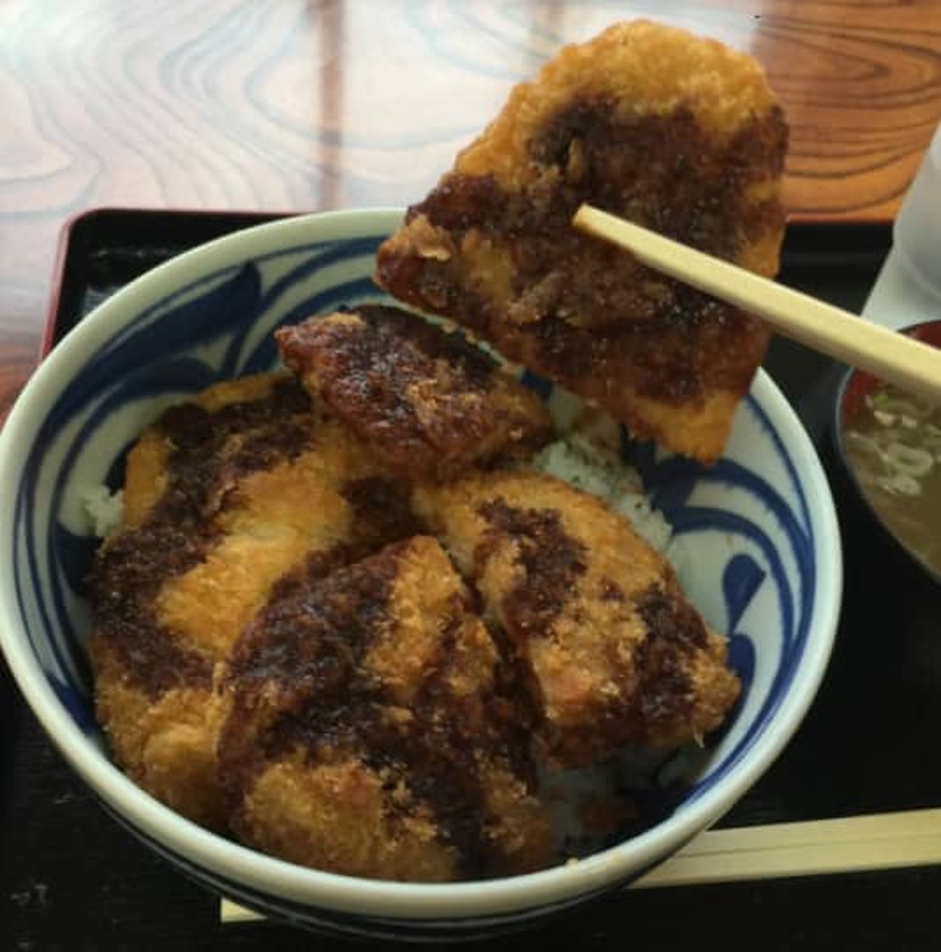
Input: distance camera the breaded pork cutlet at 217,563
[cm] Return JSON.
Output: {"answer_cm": 29.7}
